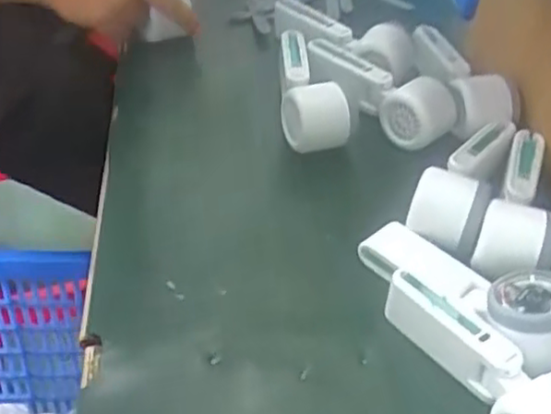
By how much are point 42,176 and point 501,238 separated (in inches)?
24.00

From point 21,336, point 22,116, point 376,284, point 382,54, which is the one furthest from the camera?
point 21,336

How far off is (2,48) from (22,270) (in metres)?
0.348

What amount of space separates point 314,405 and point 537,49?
41.8 centimetres

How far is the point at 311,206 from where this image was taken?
0.590 metres

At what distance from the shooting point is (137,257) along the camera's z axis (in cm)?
53.2

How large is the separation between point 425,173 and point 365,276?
0.095 meters

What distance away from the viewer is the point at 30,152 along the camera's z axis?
0.888 m

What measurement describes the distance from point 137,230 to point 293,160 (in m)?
0.157

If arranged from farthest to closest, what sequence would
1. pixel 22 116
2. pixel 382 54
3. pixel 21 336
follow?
pixel 21 336, pixel 22 116, pixel 382 54

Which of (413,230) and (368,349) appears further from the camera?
(413,230)

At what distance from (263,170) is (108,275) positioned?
161 millimetres

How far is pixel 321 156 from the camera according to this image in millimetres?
629

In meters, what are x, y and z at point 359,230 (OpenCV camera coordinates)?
(0.067, 0.019, 0.558)

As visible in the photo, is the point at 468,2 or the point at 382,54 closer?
the point at 382,54

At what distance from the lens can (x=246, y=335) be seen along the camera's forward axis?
1.578 feet

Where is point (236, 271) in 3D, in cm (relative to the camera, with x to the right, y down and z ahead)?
(-2.9, 4.8, 52.7)

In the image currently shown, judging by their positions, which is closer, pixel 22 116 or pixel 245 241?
pixel 245 241

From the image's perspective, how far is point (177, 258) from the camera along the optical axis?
0.526 meters

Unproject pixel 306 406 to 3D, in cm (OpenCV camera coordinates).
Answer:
(2.0, 12.9, 45.3)

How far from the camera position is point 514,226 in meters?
0.532

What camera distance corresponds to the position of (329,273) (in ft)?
1.776

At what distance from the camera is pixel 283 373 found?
46.5 cm
